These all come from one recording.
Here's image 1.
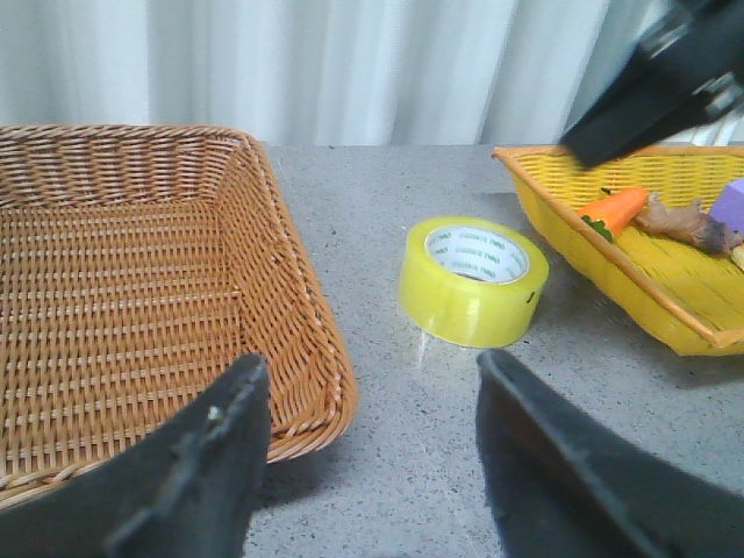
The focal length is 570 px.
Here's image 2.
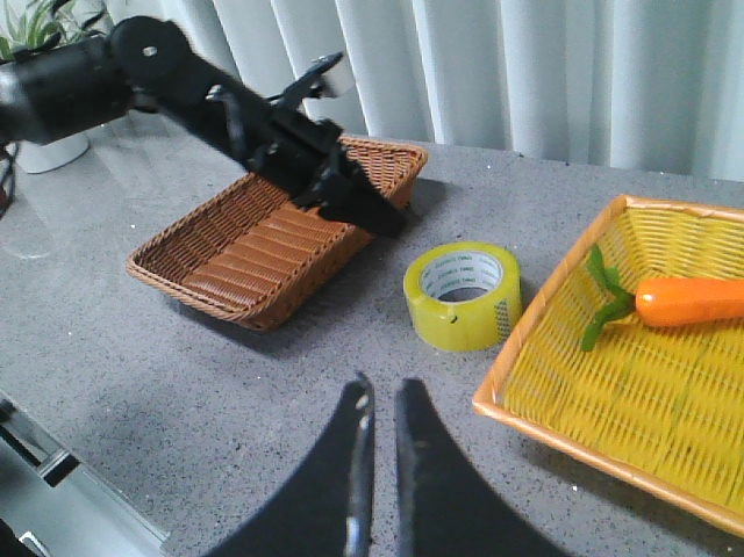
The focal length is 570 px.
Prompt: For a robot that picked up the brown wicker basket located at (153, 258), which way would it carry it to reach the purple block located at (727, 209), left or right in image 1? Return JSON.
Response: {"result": "right"}

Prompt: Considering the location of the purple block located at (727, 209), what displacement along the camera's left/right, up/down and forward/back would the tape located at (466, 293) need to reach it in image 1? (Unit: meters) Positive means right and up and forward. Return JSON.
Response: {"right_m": 0.300, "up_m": 0.074, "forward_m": 0.197}

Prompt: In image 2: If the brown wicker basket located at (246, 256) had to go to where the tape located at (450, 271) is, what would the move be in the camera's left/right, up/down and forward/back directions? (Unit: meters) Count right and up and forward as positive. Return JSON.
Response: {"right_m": 0.243, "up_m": -0.019, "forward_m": -0.131}

